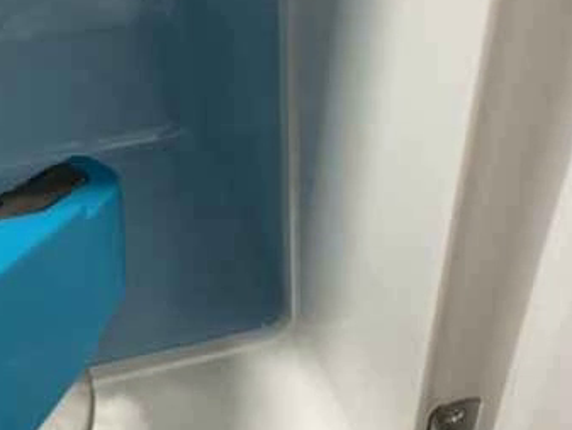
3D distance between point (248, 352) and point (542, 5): 158 millimetres
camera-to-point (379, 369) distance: 177 millimetres
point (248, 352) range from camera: 242 millimetres
